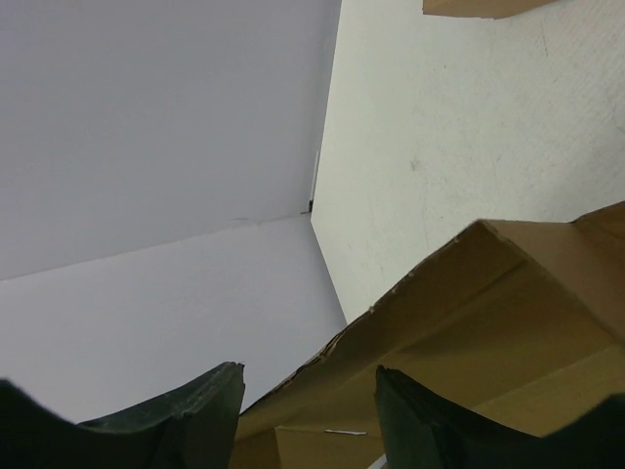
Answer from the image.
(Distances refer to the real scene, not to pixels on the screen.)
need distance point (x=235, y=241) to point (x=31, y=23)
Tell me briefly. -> The 3D distance between point (x=235, y=241) and point (x=31, y=23) comes to 56.3 centimetres.
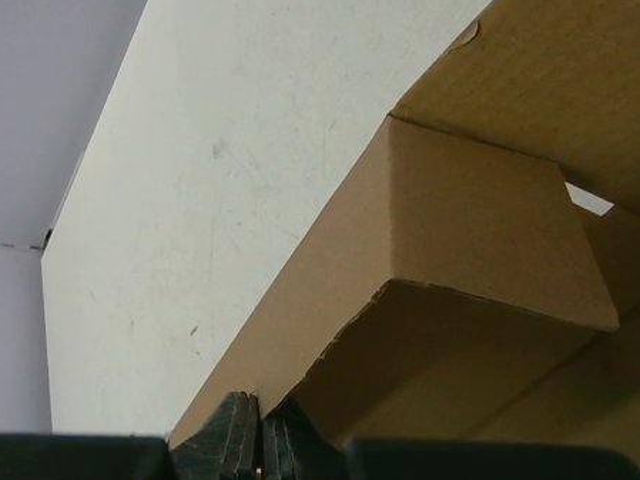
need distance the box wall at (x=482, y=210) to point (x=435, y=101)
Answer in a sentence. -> The 3D distance between the box wall at (x=482, y=210) and point (x=435, y=101) comes to 2.3 centimetres.
